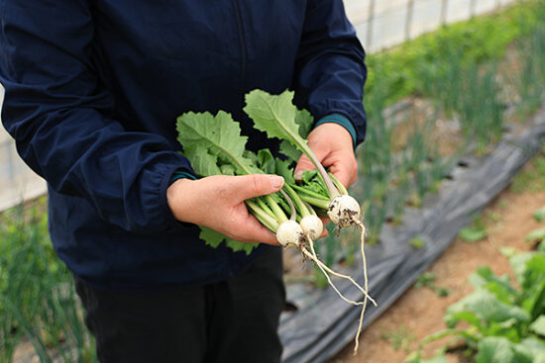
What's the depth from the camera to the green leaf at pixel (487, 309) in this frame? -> 154.6 centimetres
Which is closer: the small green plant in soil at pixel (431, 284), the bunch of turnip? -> the bunch of turnip
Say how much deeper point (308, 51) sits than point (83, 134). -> 21.2 centimetres
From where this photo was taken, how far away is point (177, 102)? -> 101.3 centimetres
